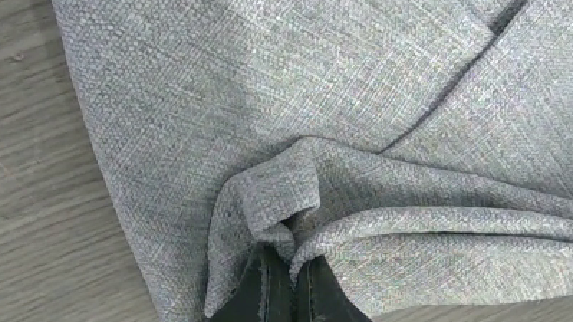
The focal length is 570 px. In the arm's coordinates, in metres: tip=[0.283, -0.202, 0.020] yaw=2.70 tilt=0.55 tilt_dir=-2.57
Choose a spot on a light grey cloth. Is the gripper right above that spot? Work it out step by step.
Light grey cloth: at (457, 72)
Spot straight below the gripper: (281, 244)
Offset right in the image: about 0.048 m
Offset up in the image: about 0.045 m
Image right, in the arm's axes = (cos(yaw), sin(yaw)) = (cos(2.70), sin(2.70)) = (-0.904, 0.427)
Image up, in the arm's axes = (-sin(yaw), cos(yaw)) = (-0.427, -0.904)
Move = offset right * image right + offset up * image up = 0.048 * (-0.904, 0.427) + 0.045 * (-0.427, -0.904) = (-0.063, -0.020) m
Goal = tip + move = (0.283, -0.202) + (-0.063, -0.020) = (0.220, -0.222) m
Length of the move = sqrt((-0.063)^2 + (-0.020)^2) = 0.066 m
Lined up (within 0.02 m)? 0.066 >= 0.02, so no
